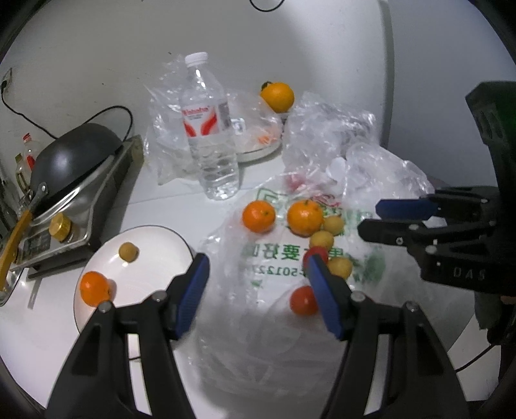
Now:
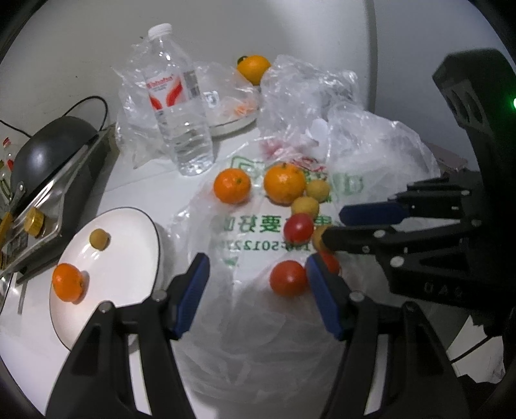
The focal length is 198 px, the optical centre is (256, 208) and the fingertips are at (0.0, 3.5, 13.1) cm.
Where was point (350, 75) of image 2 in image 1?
[369, 117]
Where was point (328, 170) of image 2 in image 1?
[343, 206]
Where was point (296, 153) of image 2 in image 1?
[316, 190]
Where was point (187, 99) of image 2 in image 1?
[221, 130]
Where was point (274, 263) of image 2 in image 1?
[293, 287]
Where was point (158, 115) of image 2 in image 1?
[192, 142]
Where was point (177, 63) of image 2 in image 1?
[211, 93]
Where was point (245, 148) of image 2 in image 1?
[271, 181]
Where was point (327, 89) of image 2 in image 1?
[347, 130]
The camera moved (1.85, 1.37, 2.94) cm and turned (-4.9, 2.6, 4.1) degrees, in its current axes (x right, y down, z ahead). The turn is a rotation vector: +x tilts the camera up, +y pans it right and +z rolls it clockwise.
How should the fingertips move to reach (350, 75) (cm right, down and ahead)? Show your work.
In image 1: (369, 117)
Lens distortion: too large to triangulate
Depth ≈ 19.6 cm
Right of the camera ≈ 12.5 cm
Down from the camera ≈ -17.7 cm
Offset = (right, down, depth) - fingertips = (12.5, -17.7, 19.6) - (0.0, 3.5, 13.1) = (12.5, -21.2, 6.5) cm
If I closed now, would that point be between the fingertips? no
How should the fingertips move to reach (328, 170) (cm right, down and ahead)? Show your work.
In image 1: (343, 206)
Lens distortion: too large to triangulate
Depth ≈ 21.3 cm
Right of the camera ≈ 8.2 cm
Down from the camera ≈ -4.3 cm
Offset = (right, down, depth) - fingertips = (8.2, -4.3, 21.3) - (0.0, 3.5, 13.1) = (8.2, -7.8, 8.2) cm
If I closed now, would that point be between the fingertips? no
